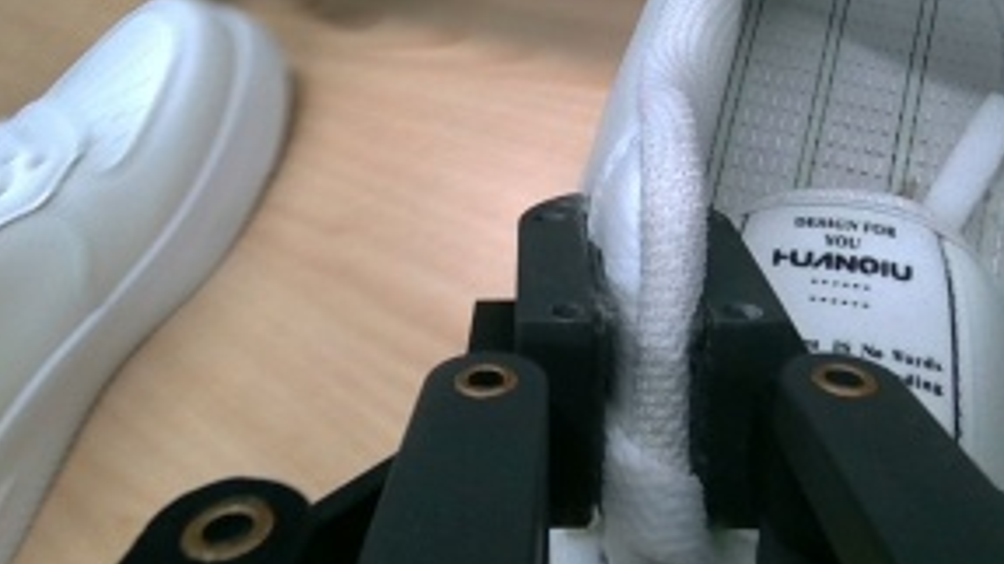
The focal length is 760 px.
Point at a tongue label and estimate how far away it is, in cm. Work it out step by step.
Location: (851, 260)
Edges: (745, 217), (954, 339)
Apparent size = √((954 − 745)² + (339 − 217)²) = 242 px
Real size ≈ 4.5 cm
Distance = focal length × real size ÷ apparent size = 760 × 4.5 ÷ 242 = 14.1 cm
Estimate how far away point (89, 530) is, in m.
0.279
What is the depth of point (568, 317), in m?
0.082
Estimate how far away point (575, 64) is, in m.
0.288
